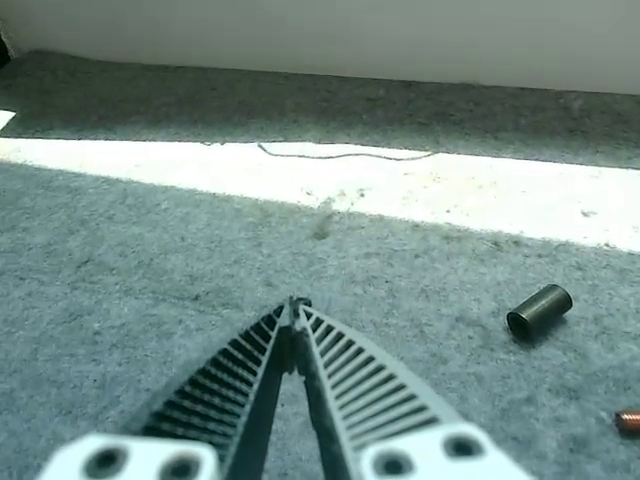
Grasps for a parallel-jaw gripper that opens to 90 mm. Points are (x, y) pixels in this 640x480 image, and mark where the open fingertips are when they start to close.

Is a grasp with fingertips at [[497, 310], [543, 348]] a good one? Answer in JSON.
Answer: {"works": true}

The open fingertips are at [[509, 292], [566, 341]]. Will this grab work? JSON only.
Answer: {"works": true}

